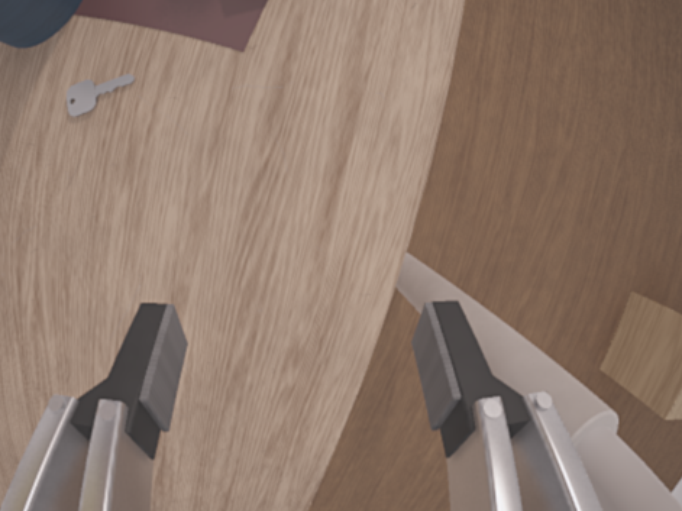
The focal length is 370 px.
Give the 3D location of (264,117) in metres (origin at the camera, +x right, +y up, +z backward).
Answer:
(-0.044, 0.082, -0.204)

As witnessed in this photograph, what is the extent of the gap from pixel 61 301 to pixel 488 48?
4.166ft

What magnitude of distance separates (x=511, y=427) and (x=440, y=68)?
0.693 ft

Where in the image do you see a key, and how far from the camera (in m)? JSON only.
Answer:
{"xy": [91, 93], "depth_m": 0.178}

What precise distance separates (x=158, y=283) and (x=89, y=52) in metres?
0.164

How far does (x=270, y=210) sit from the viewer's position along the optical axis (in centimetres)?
21.6

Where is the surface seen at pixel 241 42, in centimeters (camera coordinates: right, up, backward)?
(-5.6, 12.9, -19.0)

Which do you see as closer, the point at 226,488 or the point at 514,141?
the point at 226,488

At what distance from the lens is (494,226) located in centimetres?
113.7

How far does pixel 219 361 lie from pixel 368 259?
0.121 metres

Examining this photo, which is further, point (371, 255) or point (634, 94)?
point (634, 94)

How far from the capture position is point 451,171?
3.533 ft

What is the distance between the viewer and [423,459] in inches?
52.04

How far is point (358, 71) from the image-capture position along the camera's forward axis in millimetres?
205

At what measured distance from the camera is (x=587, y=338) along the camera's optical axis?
131.8cm

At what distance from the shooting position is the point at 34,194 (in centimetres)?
18.7

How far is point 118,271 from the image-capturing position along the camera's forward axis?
0.685 feet

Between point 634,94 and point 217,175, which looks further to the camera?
point 634,94
